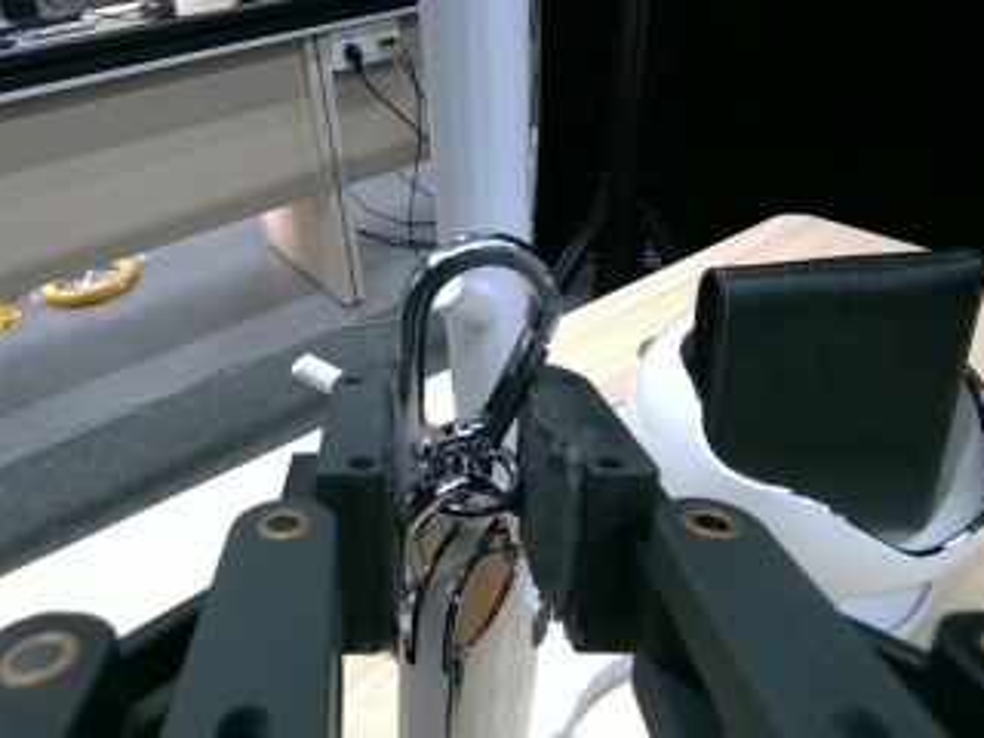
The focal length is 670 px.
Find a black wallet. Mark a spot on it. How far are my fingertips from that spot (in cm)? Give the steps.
Where the fingertips would meet: at (459, 413), depth ≈ 11.4 cm
Black wallet: at (825, 345), depth ≈ 24.0 cm
Ahead = object depth − fingertip depth = 24.0 − 11.4 = 12.6 cm
Right of the fingertips ≈ 14.3 cm
Down from the fingertips ≈ -1.6 cm
Distance = √(ahead² + right² + down²) = √(12.6² + 14.3² + (-1.6)²) = 19.1 cm
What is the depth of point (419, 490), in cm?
9.4
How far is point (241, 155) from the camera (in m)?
1.38
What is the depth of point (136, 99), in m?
1.22
